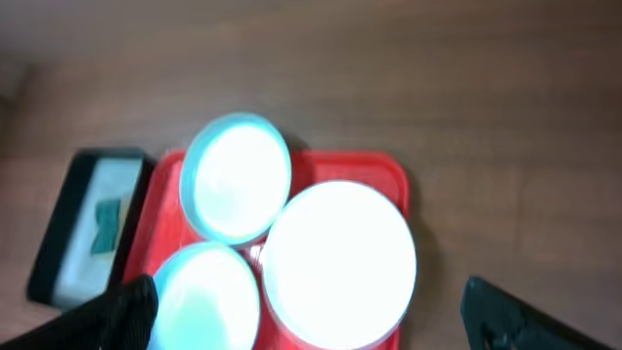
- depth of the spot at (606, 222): 0.313 m
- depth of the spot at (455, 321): 0.330 m
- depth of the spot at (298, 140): 0.468 m
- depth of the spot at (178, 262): 0.448 m
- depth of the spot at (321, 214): 0.395 m
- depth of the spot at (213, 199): 0.479 m
